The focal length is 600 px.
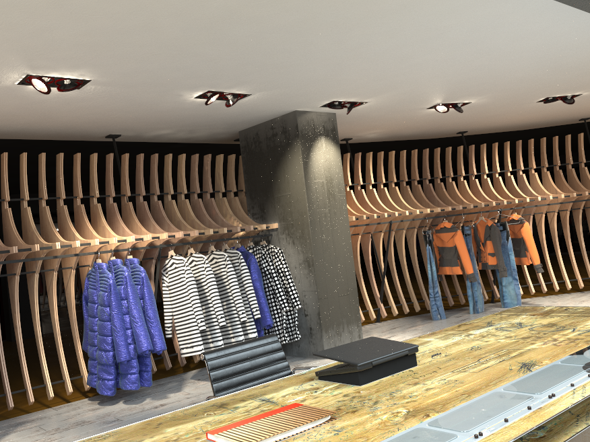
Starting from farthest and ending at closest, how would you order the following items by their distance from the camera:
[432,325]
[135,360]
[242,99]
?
[432,325] → [242,99] → [135,360]

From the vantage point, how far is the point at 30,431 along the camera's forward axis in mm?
4957

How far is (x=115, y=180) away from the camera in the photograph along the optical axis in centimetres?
1166

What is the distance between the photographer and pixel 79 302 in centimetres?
1300

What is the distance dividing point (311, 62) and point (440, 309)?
15.5 feet

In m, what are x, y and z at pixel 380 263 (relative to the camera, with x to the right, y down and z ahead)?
(1.28, 0.63, 8.93)

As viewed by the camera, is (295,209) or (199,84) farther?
(295,209)

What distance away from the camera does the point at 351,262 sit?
23.0ft

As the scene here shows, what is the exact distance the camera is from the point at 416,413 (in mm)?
1876

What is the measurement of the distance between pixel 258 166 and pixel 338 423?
5575 millimetres

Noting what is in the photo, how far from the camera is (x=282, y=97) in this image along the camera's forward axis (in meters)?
6.02

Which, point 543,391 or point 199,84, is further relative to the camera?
point 199,84

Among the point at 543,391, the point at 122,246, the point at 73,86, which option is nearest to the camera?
the point at 543,391

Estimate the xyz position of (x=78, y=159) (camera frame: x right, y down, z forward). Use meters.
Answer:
(-2.29, -0.66, 6.26)

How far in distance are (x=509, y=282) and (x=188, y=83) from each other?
5.85m

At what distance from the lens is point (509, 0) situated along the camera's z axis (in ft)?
13.3

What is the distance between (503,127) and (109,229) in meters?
6.67

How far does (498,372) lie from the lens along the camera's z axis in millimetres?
2261

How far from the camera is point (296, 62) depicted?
4868mm

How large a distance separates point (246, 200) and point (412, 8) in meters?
4.18

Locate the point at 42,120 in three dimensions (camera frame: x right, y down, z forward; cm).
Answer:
(-247, -99, 575)

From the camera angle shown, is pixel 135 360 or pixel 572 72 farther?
pixel 572 72

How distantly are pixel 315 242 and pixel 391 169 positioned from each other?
9.75ft
